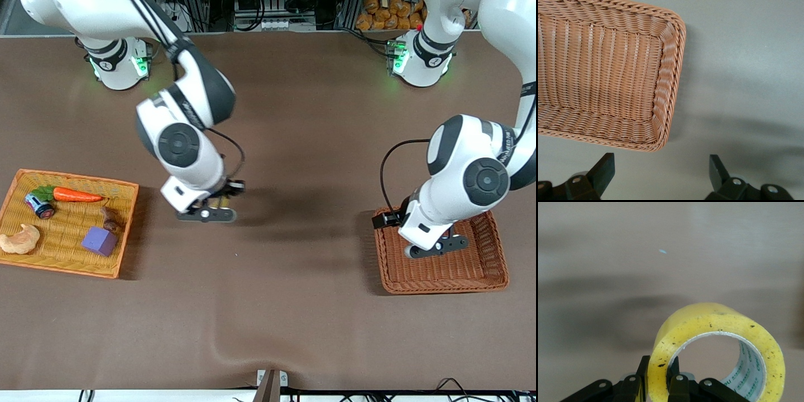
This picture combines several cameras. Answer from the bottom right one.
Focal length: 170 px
dist the point at (602, 323) to the yellow tape roll at pixel (717, 341)? (Unit: centimeters)
approximately 24.5cm
How far is the yellow tape roll at pixel (717, 341) from me, looking through this camera? (Unit: centimeters)
approximately 34.6cm
Compute the depth of the point at (615, 303) in camera coordinates. (Unit: centimeters)
approximately 33.6cm
depth of the point at (638, 249)
(Unit: centimeters)
approximately 31.0cm
